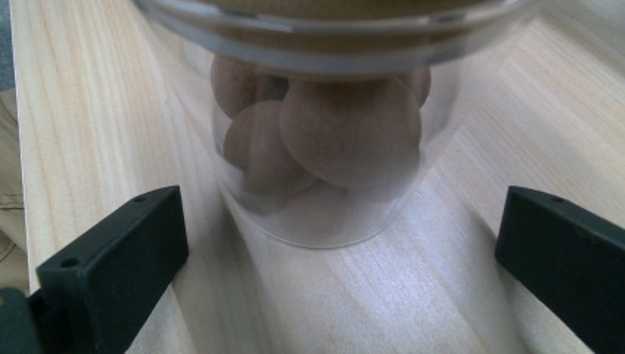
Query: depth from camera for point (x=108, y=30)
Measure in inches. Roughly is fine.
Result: about 7 in
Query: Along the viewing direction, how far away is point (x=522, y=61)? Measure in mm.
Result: about 174 mm
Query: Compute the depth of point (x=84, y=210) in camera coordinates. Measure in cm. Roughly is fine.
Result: about 13 cm
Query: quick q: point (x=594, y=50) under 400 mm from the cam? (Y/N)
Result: Y
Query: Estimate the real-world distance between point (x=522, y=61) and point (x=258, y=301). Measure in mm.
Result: about 182 mm
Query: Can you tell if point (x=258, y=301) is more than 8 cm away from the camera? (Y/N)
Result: Y
